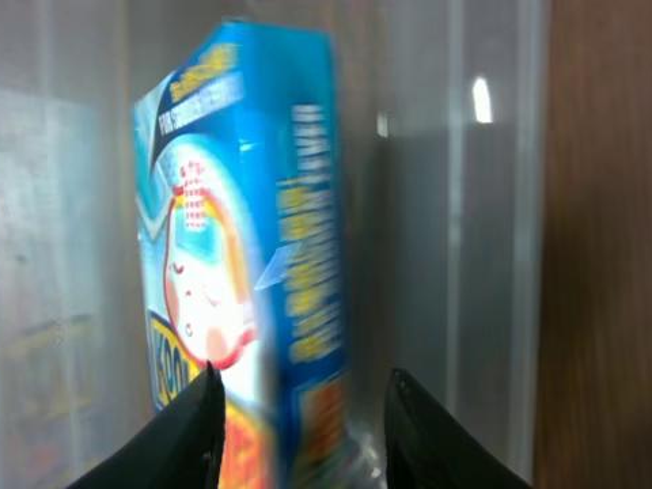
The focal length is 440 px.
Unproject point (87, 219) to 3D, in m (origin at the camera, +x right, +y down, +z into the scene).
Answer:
(-0.105, -0.011, 0.188)

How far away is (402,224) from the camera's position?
212 millimetres

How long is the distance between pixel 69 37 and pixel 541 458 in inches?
12.03

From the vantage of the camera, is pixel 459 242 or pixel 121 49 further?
pixel 459 242

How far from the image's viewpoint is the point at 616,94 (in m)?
0.222

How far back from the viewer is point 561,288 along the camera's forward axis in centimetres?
22.9

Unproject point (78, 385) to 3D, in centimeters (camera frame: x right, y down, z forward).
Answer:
(-11.3, 6.4, 19.5)

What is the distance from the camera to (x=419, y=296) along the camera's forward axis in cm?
21.7

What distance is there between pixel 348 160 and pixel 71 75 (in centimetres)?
12.6

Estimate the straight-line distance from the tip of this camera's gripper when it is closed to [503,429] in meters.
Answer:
0.179

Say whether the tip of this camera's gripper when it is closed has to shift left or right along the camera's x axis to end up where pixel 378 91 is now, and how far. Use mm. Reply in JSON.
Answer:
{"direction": "right", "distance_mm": 29}

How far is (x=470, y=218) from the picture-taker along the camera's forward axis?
0.217 m

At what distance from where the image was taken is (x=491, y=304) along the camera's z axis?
8.79 inches

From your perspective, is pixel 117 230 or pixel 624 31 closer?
pixel 117 230

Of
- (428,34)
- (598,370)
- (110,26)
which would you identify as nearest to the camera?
(110,26)

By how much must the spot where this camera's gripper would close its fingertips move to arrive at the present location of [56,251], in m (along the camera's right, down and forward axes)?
(-0.114, -0.031, 0.093)

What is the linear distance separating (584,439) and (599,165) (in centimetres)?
14.5

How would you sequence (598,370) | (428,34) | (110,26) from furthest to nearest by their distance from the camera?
1. (598,370)
2. (428,34)
3. (110,26)

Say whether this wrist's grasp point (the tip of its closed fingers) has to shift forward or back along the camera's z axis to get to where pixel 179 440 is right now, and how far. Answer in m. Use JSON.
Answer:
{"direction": "back", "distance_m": 0.032}

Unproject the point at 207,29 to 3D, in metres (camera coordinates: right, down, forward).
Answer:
(-0.052, -0.094, 0.188)

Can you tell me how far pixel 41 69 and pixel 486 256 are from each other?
21.8cm

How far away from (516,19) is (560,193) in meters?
0.086

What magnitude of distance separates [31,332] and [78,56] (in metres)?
0.122

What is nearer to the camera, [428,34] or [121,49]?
[121,49]

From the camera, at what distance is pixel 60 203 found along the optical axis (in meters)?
0.186

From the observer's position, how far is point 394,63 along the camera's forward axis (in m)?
0.204

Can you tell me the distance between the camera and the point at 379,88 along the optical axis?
204 millimetres
